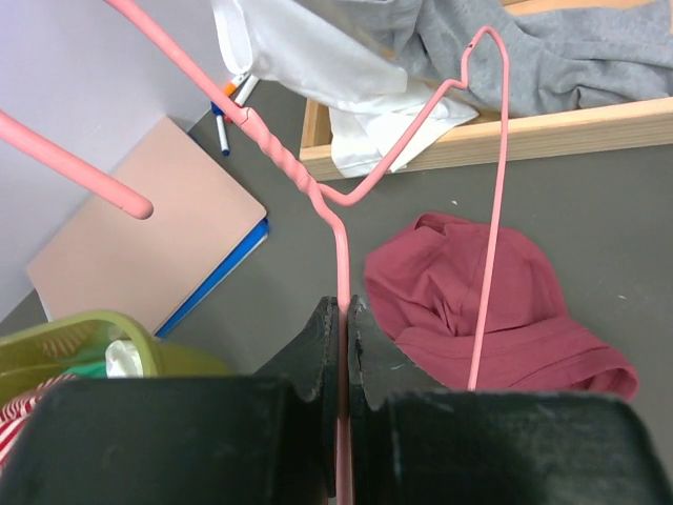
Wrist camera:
I'd like the distance from the camera to pixel <45, 69>. I need it in meters. Number only. Answer: 0.474
Is pixel <271, 121> in excess of 1 m from the lens? Answer: Nope.
Is the camera more than 0.68 m away from pixel <609, 172>? Answer: Nope.
Is pixel <360, 259> in excess of 1 m from the lens? Answer: Nope.
What's the depth to pixel <35, 42>? I need it in meters. Number only. Answer: 0.452
Based on this photo, what's the distance between pixel <609, 172> and pixel <360, 259>? I need it in meters. Number only. Answer: 0.265
Depth to pixel <641, 410>, please. I need it in meters. Number only. Answer: 0.328
